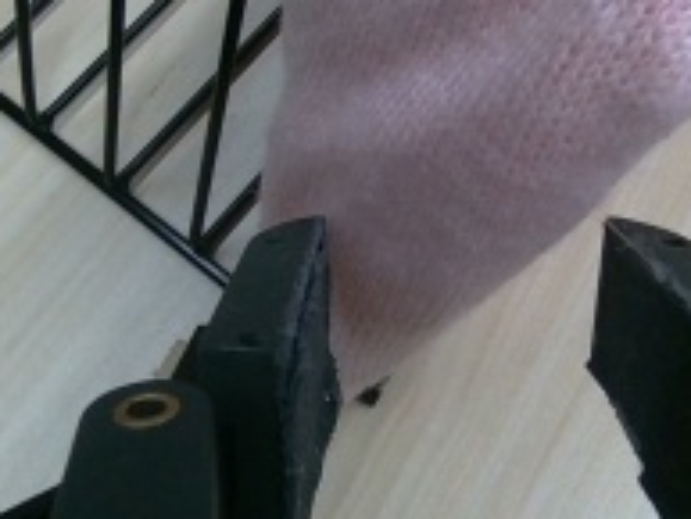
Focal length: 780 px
(1) How far away from the viewer does the rack @ 116,19 sit in centimetres?
Solution: about 18.1cm
(2) Locate the cloth with one point.
Solution: 517,34
(3) Work out how far pixel 664,288 is from the camera's viewpoint. I need it in centimetres.
Solution: about 8.5cm
